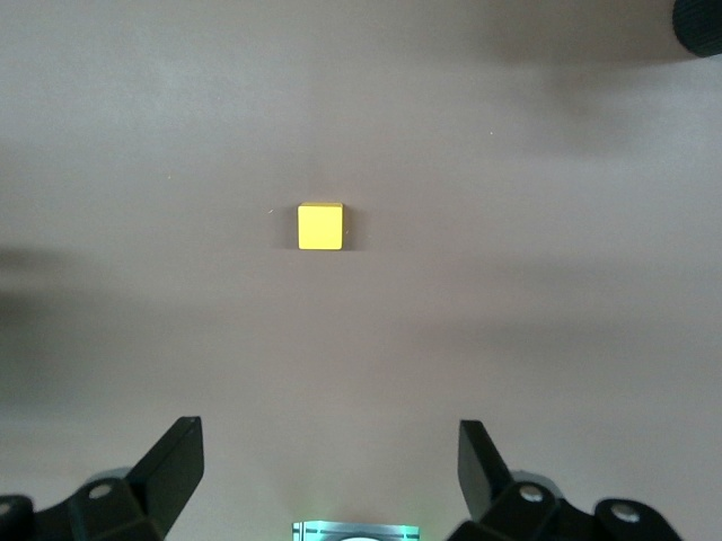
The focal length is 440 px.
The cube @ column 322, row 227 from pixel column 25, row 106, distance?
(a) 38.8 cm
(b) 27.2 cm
a
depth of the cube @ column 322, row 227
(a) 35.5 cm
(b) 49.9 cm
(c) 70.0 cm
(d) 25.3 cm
b
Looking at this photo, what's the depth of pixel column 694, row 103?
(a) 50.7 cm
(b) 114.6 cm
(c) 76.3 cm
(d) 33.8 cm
a
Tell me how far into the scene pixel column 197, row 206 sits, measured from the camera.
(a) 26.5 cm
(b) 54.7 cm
b
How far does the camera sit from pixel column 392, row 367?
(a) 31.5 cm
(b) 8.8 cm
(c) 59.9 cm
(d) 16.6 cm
c
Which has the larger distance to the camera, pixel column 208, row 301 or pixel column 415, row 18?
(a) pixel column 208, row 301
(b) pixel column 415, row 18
a
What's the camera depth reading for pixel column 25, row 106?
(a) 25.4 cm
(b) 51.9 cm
b
